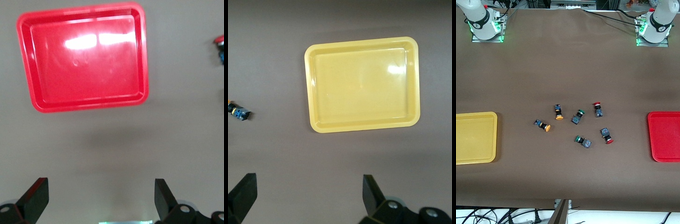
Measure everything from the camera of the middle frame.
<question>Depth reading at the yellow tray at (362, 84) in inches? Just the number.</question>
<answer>22.1</answer>
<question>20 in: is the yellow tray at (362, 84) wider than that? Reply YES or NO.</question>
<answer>NO</answer>
